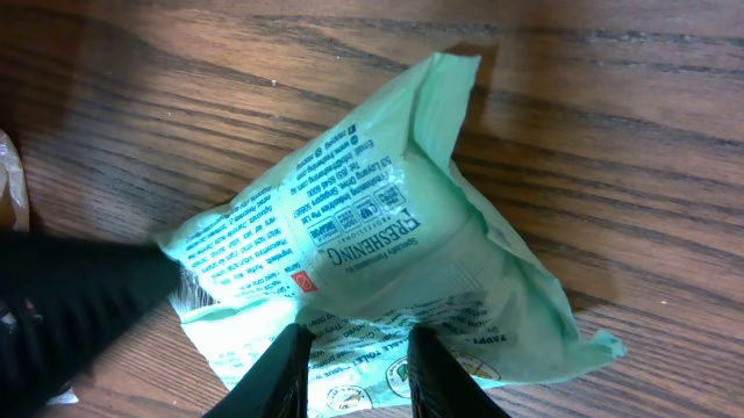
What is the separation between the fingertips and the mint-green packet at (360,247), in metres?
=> around 0.035m
